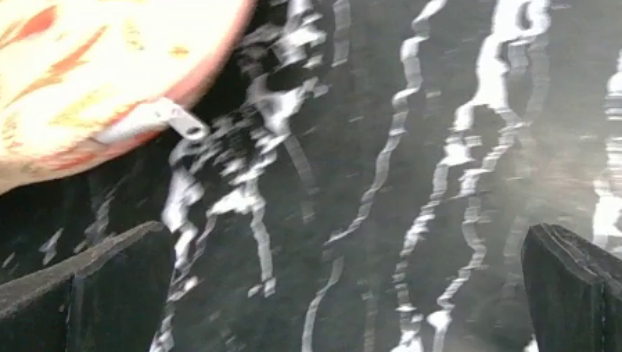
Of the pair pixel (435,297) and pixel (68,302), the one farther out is pixel (435,297).
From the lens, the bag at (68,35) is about 0.24 m away.
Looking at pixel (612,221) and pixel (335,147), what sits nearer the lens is pixel (612,221).
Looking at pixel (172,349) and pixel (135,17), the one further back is pixel (172,349).
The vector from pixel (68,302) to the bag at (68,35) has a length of 0.17 m.
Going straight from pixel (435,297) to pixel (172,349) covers 0.13 m.
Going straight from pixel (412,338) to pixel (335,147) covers 0.09 m.
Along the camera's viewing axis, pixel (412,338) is 0.25 m out.
